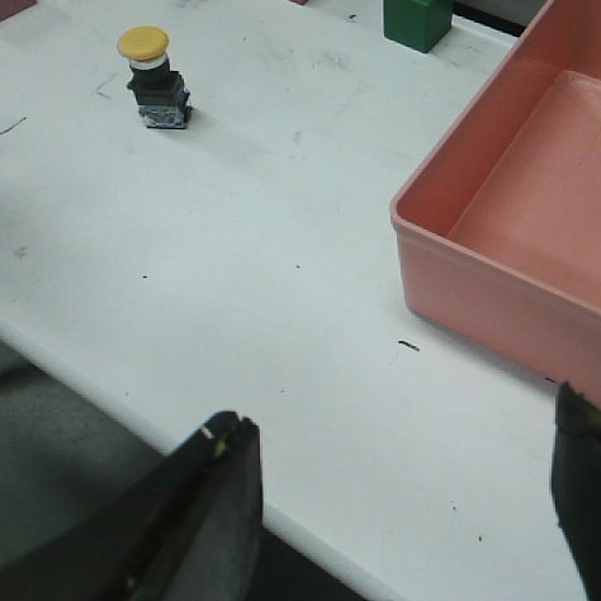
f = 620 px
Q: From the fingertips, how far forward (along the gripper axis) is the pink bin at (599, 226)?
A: roughly 36 cm
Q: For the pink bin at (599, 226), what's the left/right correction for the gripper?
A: right by 15 cm
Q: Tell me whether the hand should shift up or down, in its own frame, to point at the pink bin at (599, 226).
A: down
